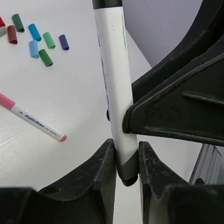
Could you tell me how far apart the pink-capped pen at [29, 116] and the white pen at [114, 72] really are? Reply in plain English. Roughly 28.4 cm in a straight line.
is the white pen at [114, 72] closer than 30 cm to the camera yes
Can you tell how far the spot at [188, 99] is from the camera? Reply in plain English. 12.9 cm.
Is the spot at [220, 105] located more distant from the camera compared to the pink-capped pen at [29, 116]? no
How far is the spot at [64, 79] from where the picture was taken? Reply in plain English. About 45.5 cm from the camera.
